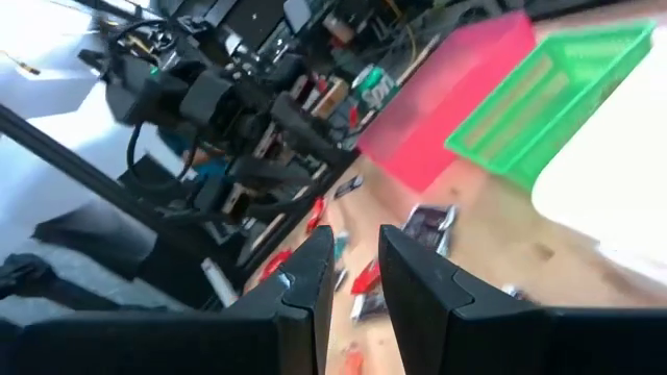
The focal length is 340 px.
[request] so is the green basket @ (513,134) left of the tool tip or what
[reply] No.
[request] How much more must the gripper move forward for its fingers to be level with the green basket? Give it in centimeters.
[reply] 26.1
